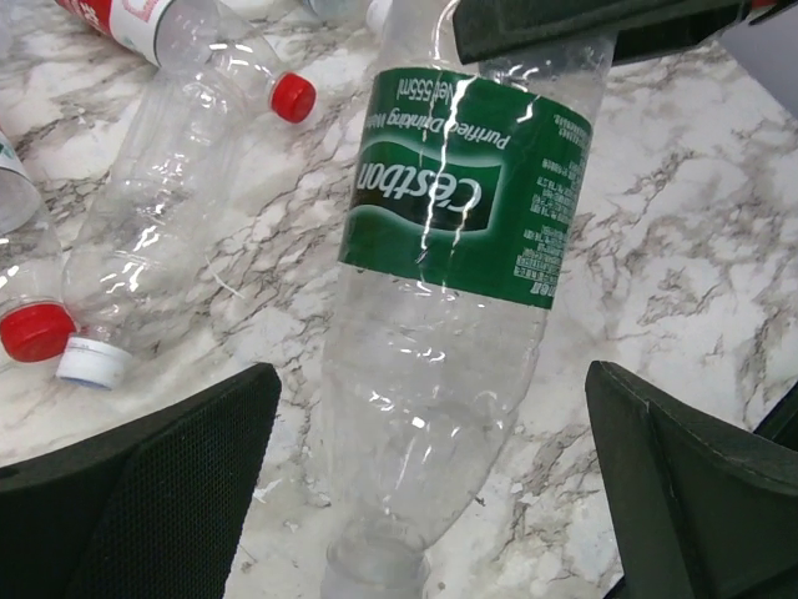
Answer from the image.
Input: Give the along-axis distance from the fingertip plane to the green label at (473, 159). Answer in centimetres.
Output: approx. 3.5 cm
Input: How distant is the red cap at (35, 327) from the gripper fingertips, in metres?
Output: approx. 0.247 m
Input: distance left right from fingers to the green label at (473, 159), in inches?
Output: 0.5 in right
